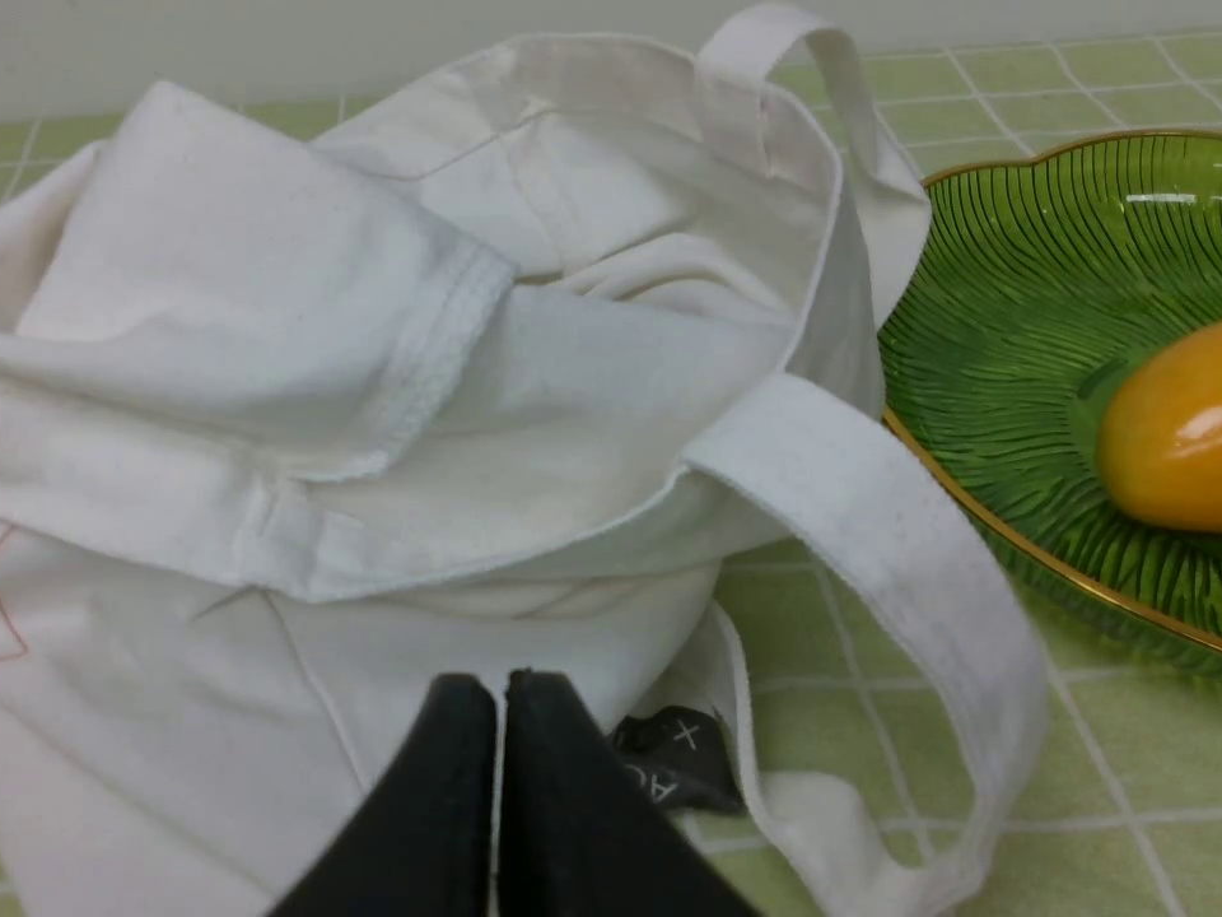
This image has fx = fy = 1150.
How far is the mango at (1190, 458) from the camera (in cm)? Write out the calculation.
Real size ≈ 5.1 cm
Opposite edges: (1190, 334), (1190, 530)
Apparent size = 530 - 334 = 196 px
Distance = focal length × real size / apparent size = 1150 × 5.1 / 196 = 29.9 cm
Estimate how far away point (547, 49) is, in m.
0.319
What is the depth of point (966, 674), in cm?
17.7
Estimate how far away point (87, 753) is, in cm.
23.5
